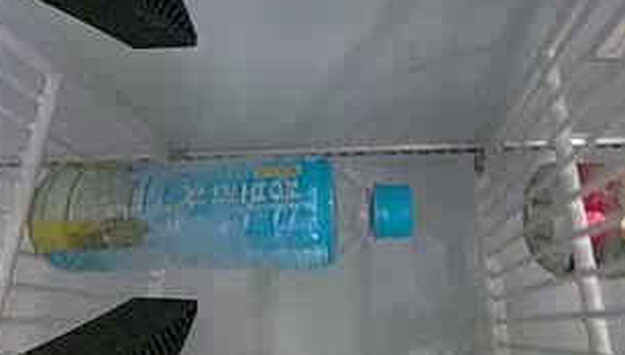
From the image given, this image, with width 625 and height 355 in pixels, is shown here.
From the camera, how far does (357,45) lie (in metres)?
0.248

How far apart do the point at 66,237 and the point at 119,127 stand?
11.6 cm

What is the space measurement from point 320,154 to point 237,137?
0.250 feet

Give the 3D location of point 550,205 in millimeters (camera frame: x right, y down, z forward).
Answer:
(127, 15, 224)

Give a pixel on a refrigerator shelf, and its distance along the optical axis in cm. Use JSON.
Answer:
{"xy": [29, 166], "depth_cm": 24.8}

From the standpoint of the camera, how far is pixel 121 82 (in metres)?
0.293

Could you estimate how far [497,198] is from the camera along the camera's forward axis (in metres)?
0.312

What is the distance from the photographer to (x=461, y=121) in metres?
0.333

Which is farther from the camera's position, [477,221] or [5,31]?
[477,221]

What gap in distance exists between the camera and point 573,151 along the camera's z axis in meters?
0.198

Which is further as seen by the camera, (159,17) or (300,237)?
(300,237)

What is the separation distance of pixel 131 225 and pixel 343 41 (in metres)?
0.148

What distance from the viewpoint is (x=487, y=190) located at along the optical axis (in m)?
0.352

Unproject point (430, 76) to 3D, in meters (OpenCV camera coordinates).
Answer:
(0.076, -0.064, 0.274)

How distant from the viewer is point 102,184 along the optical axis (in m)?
0.247

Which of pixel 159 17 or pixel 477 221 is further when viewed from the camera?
pixel 477 221

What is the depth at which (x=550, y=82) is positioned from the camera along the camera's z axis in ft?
0.704

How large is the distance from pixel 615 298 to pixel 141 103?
41.2cm
